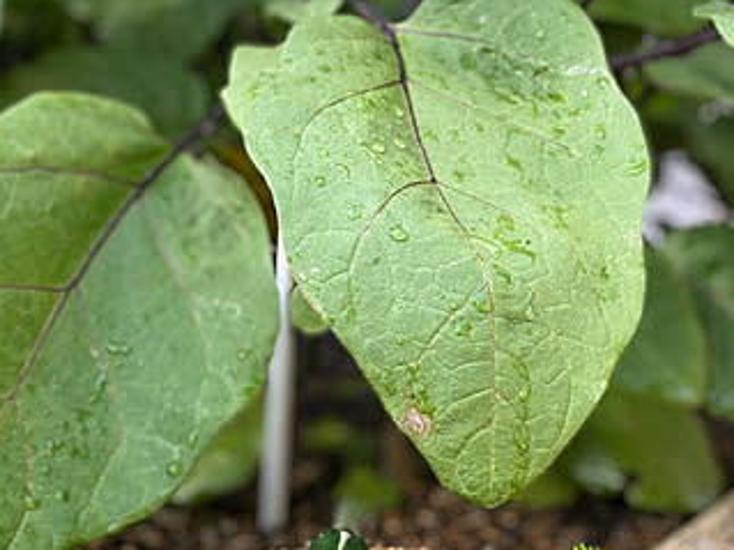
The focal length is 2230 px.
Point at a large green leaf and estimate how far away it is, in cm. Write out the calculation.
Position in the image: (461, 212)
Endpoints: (406, 24), (534, 475)
Size in the image = √((534 − 406)² + (475 − 24)²) = 469 px
Real size ≈ 17.6 cm
Distance = focal length × real size / size in the image = 2230 × 17.6 / 469 = 83.7 cm
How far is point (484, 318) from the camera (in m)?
0.80
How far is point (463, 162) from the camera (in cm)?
85.7
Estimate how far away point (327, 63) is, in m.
0.89
